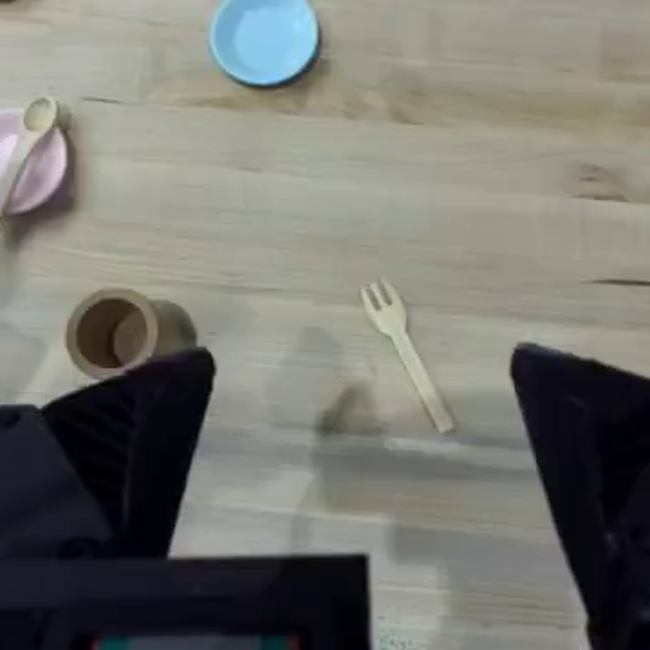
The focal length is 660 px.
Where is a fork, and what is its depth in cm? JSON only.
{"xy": [407, 354], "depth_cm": 45.0}
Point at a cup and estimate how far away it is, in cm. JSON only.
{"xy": [114, 333], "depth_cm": 43.3}
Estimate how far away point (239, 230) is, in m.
0.470
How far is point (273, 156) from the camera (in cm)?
47.8
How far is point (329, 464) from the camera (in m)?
0.444
